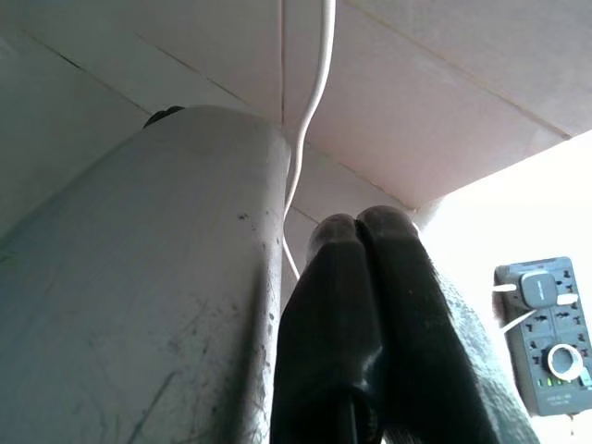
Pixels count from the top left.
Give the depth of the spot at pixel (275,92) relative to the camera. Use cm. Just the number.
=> 42.9
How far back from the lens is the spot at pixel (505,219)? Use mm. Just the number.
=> 506
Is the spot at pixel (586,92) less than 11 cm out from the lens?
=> nope
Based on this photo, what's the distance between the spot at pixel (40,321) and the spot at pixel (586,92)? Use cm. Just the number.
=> 27.2
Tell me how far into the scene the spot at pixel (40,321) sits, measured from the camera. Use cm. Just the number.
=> 8.7
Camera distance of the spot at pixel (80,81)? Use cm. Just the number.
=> 51.4
